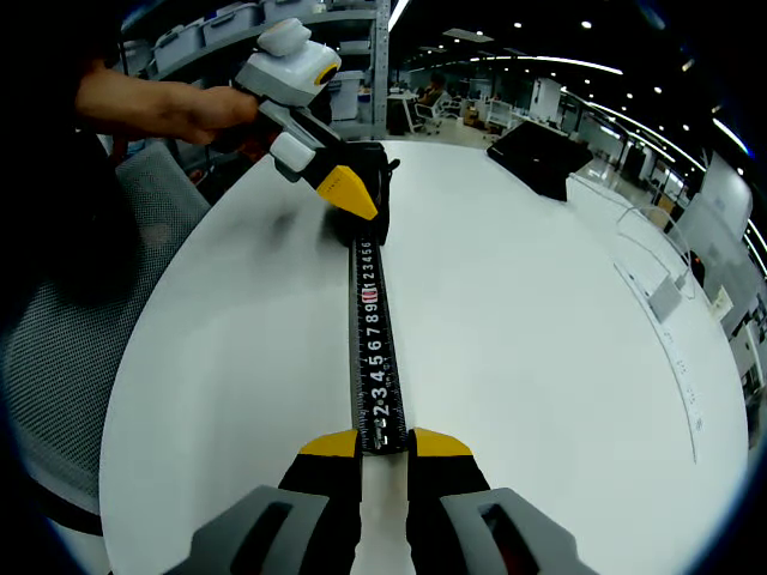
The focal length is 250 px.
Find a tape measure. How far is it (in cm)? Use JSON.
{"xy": [376, 395], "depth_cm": 12.0}
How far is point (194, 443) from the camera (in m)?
0.111
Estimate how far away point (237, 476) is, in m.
0.104
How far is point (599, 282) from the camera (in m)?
0.222
